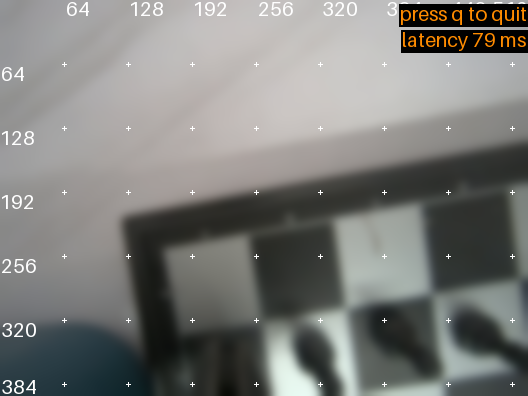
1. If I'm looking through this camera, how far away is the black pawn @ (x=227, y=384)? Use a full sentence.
Looking through the camera, the black pawn @ (x=227, y=384) is about 8.0 centimetres away.
